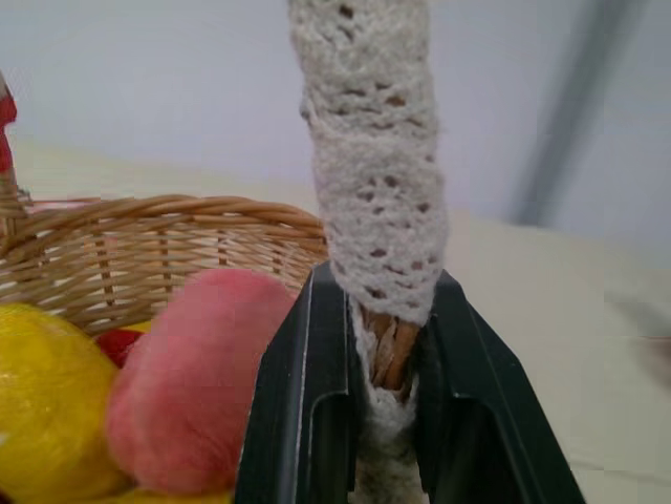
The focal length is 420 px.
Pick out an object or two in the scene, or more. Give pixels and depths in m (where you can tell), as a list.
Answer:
- taped handle [366,159]: 0.059 m
- peach [195,379]

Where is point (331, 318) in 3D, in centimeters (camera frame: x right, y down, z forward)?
(0.0, 1.1, 6.5)

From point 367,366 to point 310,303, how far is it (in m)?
0.014

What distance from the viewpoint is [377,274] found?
61mm

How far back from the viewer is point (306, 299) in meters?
0.069

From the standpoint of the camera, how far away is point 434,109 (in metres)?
0.061

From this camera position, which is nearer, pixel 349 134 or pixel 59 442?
pixel 349 134

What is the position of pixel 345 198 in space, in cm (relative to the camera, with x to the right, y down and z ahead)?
(0.2, -0.8, 6.0)

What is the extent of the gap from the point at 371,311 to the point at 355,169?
21 mm

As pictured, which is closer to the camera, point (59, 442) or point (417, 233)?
point (417, 233)

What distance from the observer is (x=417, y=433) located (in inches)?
2.57

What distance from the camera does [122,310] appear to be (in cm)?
22.4

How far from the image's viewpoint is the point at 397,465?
67 millimetres

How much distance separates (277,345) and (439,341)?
25 mm

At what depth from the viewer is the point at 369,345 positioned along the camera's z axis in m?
0.062

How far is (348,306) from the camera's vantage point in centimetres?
6.6
